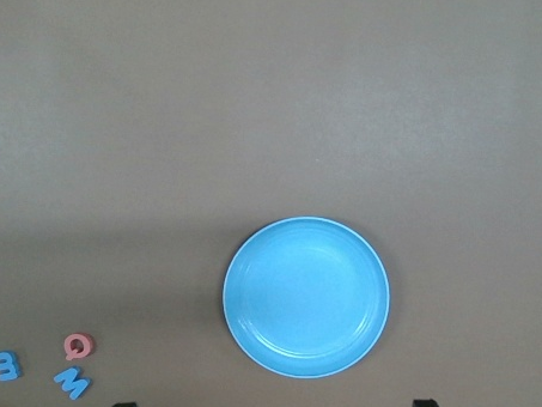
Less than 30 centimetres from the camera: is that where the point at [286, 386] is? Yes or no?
No
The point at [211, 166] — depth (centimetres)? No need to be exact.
57
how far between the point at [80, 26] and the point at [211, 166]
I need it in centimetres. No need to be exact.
22
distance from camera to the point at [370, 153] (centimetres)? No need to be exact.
55
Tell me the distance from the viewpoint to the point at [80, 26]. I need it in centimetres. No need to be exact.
57
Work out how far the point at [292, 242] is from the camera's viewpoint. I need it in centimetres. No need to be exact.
56
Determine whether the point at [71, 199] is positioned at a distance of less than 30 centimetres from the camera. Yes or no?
No
